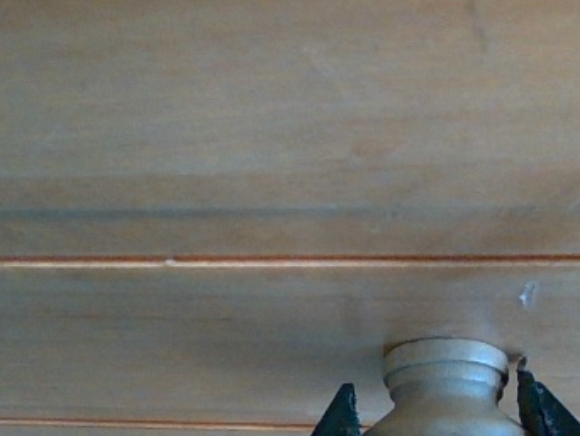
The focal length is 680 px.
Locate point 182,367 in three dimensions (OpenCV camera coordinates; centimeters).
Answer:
(-1.7, 2.3, 10.7)

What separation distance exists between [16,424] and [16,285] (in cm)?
8.4

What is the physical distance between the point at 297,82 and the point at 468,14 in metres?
0.015

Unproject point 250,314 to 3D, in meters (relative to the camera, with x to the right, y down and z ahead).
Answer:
(-0.005, 0.012, 0.087)

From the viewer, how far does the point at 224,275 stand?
7.8cm

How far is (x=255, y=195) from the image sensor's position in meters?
0.066

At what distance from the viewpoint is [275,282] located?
79 mm

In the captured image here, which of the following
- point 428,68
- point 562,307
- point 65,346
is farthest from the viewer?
point 65,346

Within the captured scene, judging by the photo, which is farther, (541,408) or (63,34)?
(541,408)

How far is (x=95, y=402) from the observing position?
0.133 meters

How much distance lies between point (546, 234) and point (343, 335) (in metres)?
0.035

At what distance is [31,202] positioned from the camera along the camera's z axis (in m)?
0.072

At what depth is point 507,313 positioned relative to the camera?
3.21 inches

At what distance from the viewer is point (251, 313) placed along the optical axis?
0.086 meters

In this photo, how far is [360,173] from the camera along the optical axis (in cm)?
6.1

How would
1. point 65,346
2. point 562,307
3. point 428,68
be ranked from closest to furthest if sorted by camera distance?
point 428,68
point 562,307
point 65,346

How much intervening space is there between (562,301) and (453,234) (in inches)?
0.78

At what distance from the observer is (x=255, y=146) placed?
0.202 feet

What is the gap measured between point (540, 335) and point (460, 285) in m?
0.018

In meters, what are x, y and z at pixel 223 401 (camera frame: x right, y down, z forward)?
(-0.012, 0.033, 0.124)

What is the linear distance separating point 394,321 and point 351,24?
0.046m

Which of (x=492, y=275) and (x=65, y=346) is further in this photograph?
(x=65, y=346)

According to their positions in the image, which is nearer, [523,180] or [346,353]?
[523,180]
